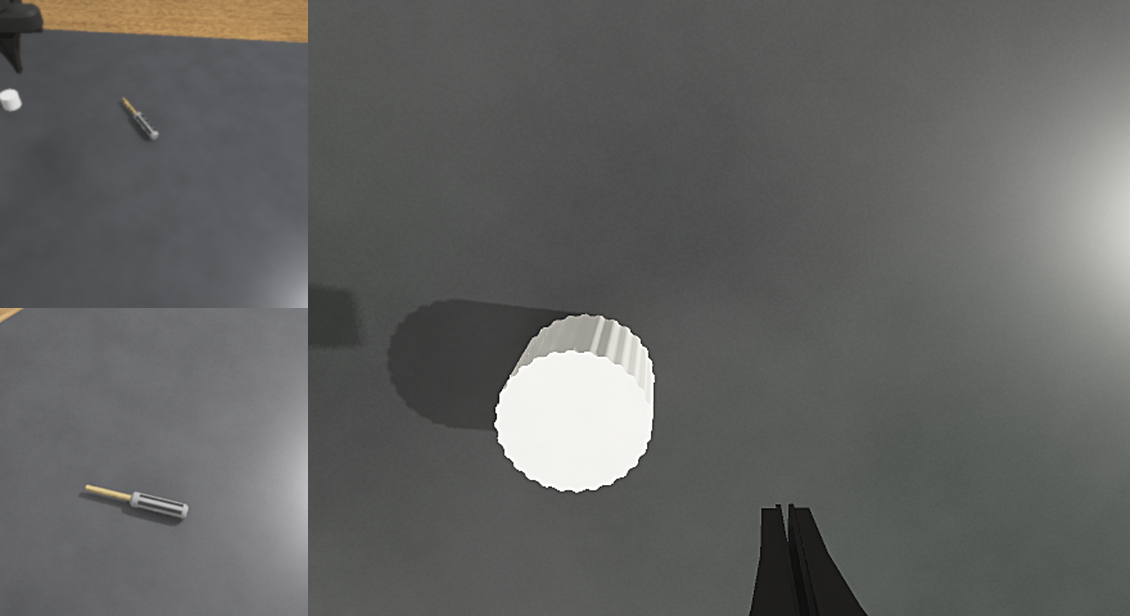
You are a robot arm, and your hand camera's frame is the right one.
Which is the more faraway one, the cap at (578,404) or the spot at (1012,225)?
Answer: spot at (1012,225)
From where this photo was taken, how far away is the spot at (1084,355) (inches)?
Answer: 7.0
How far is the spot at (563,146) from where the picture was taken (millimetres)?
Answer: 152
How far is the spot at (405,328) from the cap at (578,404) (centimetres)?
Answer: 5.1
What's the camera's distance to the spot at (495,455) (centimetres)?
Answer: 17.2
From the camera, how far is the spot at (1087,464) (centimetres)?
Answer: 18.7
